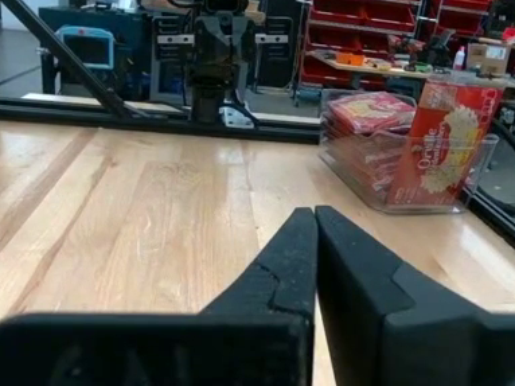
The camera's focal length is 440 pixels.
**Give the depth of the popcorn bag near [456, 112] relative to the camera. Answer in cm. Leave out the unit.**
49.8

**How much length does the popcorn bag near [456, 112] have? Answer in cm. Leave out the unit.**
15.1

